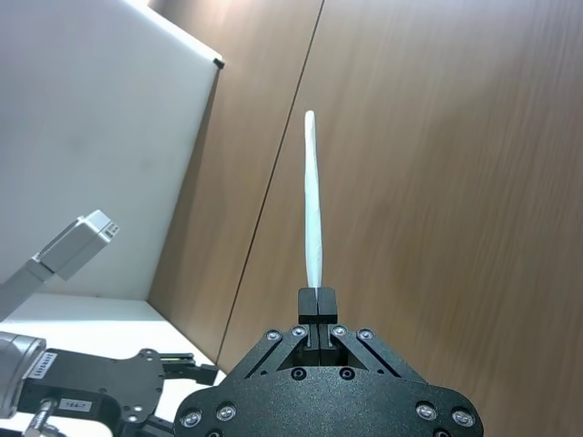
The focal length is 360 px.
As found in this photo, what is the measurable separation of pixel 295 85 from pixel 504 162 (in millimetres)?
450

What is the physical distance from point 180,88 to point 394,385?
99.1 cm

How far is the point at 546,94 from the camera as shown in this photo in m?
0.401

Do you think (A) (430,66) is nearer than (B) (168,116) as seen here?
Yes

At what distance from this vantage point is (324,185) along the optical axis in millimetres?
628

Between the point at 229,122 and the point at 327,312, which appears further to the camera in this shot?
the point at 229,122

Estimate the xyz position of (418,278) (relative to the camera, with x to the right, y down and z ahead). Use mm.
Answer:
(171, 78, 473)

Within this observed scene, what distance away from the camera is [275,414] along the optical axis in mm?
93

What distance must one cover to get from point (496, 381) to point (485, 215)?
7.29 inches

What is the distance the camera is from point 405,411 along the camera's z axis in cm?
9.2

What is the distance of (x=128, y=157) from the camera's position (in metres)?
0.914

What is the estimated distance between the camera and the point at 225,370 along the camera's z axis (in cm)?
75.6

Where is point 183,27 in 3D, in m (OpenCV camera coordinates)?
(-0.351, -0.636, 1.184)

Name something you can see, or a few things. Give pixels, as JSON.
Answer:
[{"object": "straw", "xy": [314, 208]}]

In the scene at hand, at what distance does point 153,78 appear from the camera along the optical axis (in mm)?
906

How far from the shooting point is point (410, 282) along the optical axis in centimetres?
48.1

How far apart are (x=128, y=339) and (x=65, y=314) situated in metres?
0.167

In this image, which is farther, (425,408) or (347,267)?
(347,267)
